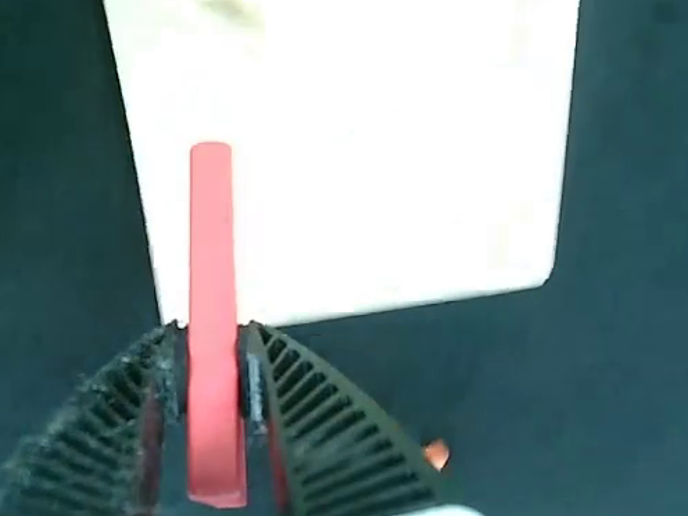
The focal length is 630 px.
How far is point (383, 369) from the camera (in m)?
0.219
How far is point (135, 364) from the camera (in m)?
0.115
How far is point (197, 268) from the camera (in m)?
0.142
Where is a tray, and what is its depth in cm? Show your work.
Pixel: (405, 128)
Edges: (129, 130), (566, 130)
Span in the image = 566 − 129 = 437 px
Physical span ≈ 13.0 cm
Distance = focal length × physical span / span in the image = 630 × 13.0 / 437 = 18.7 cm
